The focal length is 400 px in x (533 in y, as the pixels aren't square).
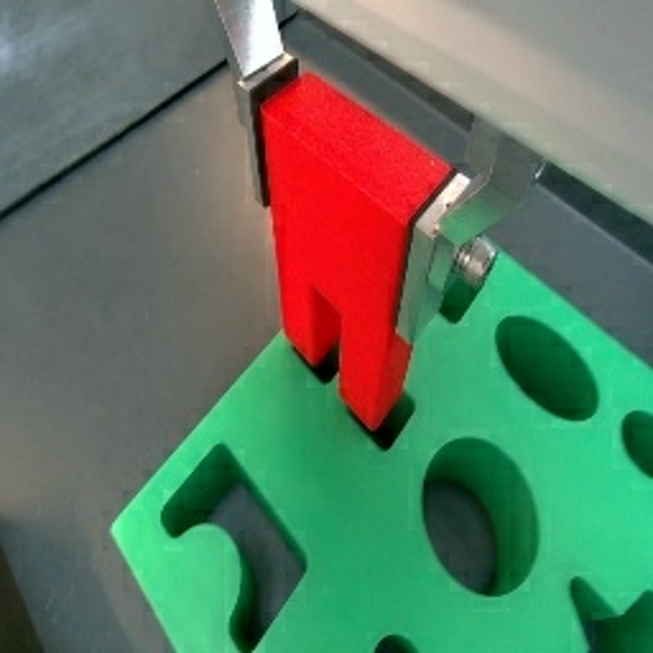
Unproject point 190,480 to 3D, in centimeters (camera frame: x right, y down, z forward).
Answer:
(-6.1, 5.5, 18.8)

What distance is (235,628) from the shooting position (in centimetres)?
16.9

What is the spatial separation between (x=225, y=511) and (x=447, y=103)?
0.33 meters

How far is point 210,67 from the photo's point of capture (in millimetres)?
394

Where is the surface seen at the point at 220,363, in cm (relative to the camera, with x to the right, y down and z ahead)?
(-6.5, 1.8, 26.4)

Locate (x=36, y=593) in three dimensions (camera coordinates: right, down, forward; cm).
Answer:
(-15.0, 10.6, 20.9)

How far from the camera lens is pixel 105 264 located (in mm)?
299

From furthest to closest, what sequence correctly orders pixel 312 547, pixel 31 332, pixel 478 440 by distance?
pixel 31 332 → pixel 478 440 → pixel 312 547

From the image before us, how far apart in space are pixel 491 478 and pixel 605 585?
0.181ft

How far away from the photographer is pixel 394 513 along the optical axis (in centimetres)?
17.7

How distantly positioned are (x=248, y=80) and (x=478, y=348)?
152 millimetres

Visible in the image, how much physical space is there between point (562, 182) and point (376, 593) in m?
0.30

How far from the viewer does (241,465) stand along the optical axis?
189mm

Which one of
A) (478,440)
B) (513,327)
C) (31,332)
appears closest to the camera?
(478,440)

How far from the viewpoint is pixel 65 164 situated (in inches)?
13.26

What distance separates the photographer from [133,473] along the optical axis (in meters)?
0.23

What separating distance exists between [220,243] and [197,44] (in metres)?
0.18

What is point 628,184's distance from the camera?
6.3cm

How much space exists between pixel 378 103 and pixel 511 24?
338mm

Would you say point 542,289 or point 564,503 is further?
point 542,289

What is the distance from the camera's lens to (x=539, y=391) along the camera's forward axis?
242 mm

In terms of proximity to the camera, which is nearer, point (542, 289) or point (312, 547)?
point (312, 547)

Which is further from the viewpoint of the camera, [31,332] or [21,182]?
[21,182]
